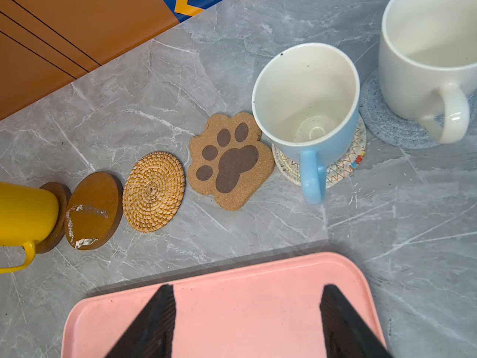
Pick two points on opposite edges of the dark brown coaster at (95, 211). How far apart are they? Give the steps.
Actual size ≈ 10.8 cm
Opposite edges: (94, 173), (94, 248)
Apparent size = 248 − 173 = 75 px
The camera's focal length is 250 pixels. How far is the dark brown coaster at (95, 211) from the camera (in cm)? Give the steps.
Depth = focal length × actual size / apparent size = 250 × 10.8 / 75 = 36.0 cm
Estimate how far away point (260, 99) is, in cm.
21.4
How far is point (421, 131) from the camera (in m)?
0.25
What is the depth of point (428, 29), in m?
0.22
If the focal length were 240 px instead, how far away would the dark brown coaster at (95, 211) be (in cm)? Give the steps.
Depth = focal length × actual size / apparent size = 240 × 10.8 / 75 = 34.6 cm
